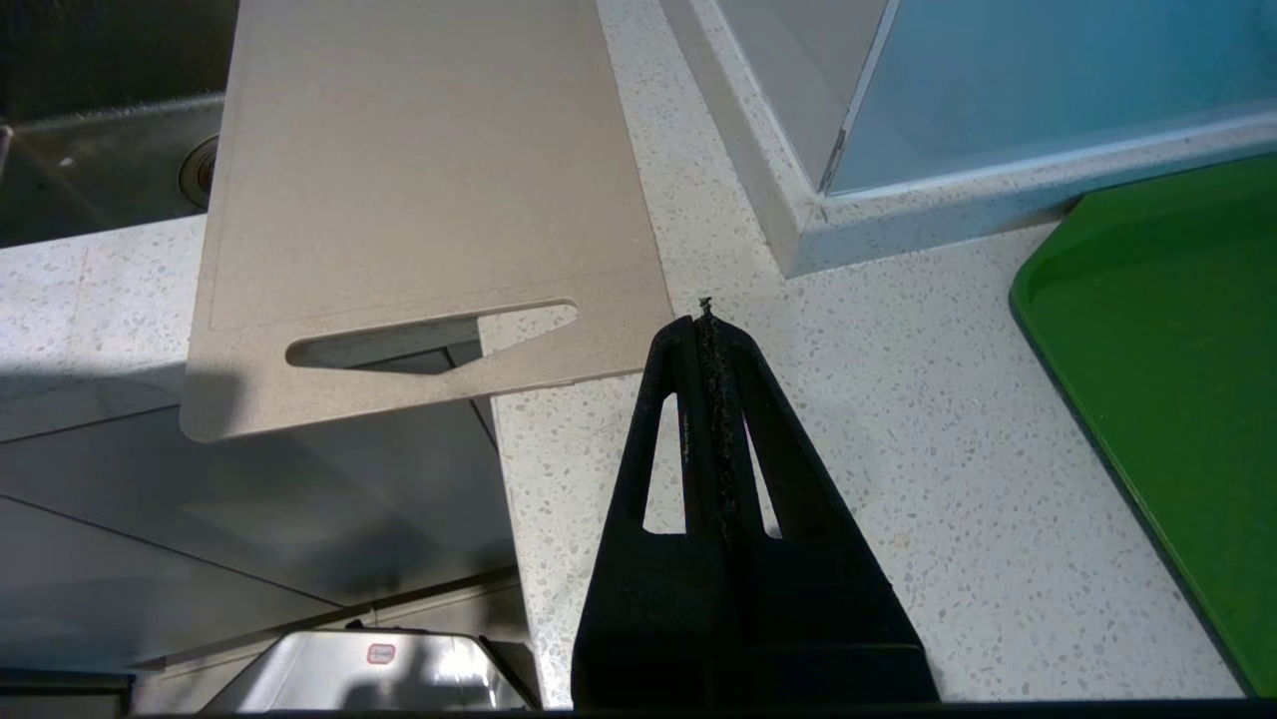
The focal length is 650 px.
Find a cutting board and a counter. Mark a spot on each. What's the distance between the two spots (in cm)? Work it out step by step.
Cutting board: at (419, 170), depth: about 39.7 cm
Counter: at (897, 419), depth: about 33.1 cm
Offset across the image: about 30.7 cm
Depth offset = 39.7 - 33.1 = 6.6 cm
Straight-line distance = sqrt(offset across the image^2 + depth offset^2) = sqrt(30.7^2 + 6.6^2) = 31.4 cm
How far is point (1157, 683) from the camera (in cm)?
27.5
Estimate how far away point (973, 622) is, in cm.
28.5
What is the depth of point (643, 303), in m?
0.355
